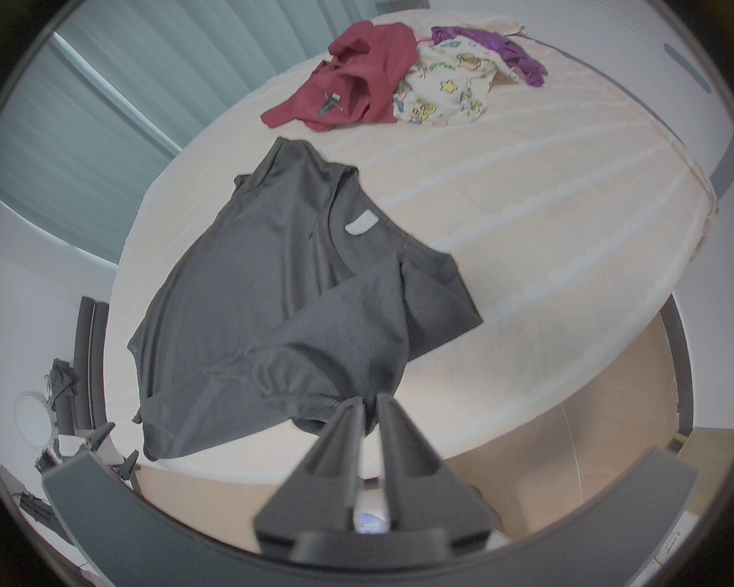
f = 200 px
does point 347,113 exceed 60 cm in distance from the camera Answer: Nope
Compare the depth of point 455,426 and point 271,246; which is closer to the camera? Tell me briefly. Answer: Comparing point 455,426 with point 271,246, the nearer to the camera is point 455,426.
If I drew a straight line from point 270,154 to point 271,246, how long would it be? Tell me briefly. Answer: As the crow flies, point 270,154 to point 271,246 is 16.2 cm.
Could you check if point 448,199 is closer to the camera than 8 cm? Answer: Nope
